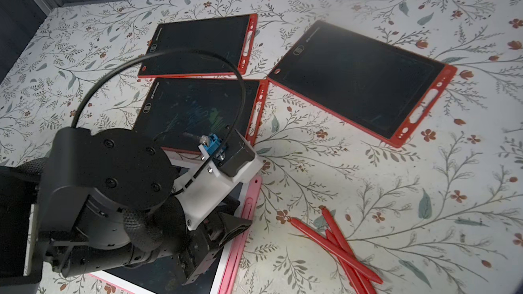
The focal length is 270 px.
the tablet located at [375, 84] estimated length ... 9 inches
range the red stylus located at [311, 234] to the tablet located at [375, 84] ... 9 inches
